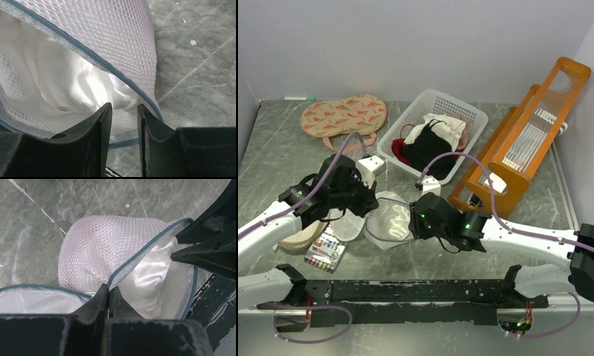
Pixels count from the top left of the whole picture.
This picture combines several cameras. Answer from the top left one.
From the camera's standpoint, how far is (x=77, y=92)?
0.602 ft

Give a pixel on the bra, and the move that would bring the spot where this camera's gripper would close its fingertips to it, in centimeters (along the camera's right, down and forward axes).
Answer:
[82,84], offset (-4.5, -2.2, 3.2)

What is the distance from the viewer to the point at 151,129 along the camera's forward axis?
0.083 metres

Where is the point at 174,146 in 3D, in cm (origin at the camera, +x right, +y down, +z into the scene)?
(1.3, 1.3, 3.5)

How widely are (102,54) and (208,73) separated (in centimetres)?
15.1

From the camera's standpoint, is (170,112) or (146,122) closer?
(146,122)

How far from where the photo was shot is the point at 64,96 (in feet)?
0.609

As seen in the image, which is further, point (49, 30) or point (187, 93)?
point (187, 93)

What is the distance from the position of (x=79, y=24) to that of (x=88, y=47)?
0.015 meters

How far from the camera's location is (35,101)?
0.174 m

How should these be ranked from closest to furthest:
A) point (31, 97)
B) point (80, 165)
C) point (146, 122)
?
point (80, 165) < point (146, 122) < point (31, 97)

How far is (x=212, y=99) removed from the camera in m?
0.195

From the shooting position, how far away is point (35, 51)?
0.173m

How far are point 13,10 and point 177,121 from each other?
205 mm

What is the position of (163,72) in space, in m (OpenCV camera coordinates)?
(0.062, -0.021, 0.213)

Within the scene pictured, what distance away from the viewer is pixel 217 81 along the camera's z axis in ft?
0.629

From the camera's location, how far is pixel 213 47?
0.621 feet

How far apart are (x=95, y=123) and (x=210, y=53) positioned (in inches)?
6.83
